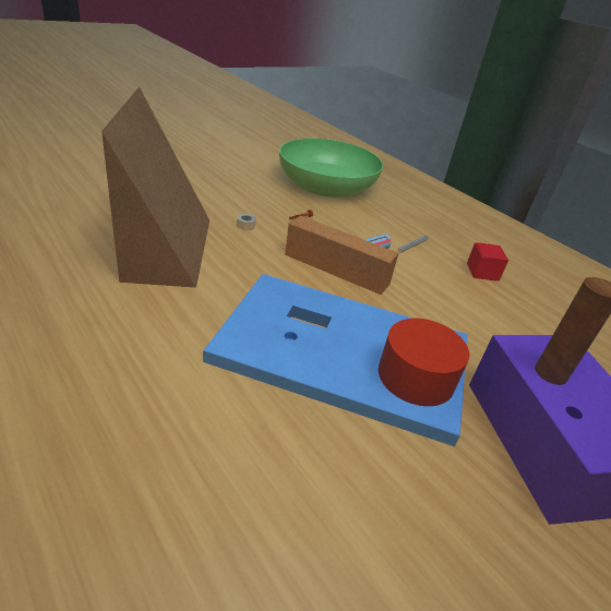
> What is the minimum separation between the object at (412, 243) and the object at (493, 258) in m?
0.05
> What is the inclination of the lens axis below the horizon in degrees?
36
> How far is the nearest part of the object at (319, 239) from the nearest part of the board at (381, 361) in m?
0.03
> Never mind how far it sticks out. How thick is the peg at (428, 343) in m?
0.05
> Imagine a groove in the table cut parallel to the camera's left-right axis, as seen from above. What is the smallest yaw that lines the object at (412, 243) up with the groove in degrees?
45
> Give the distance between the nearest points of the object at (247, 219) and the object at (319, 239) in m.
0.05
